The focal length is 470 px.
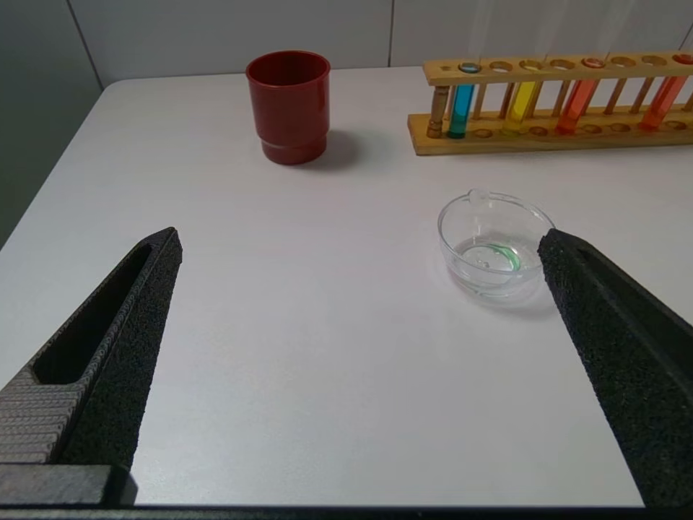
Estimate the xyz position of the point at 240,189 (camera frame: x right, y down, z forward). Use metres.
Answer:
(-0.106, -0.070, 0.457)

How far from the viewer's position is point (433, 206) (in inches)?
17.34

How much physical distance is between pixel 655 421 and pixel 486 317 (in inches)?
10.84

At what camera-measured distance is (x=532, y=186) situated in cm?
46.1

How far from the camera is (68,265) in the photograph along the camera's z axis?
38.8cm

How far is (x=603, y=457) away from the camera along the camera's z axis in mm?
284

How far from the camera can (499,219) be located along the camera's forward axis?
1.311 ft

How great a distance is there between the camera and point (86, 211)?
43.5cm

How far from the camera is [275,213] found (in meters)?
0.43

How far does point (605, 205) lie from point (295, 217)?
288 mm

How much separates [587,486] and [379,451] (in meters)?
0.12

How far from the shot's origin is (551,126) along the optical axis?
514 mm

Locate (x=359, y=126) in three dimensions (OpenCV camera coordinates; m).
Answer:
(0.015, -0.154, 0.537)

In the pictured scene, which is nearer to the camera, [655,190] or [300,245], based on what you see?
[300,245]

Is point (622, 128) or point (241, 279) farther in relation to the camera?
point (622, 128)

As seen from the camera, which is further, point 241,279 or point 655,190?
point 655,190

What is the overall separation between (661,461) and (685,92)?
66.4 cm
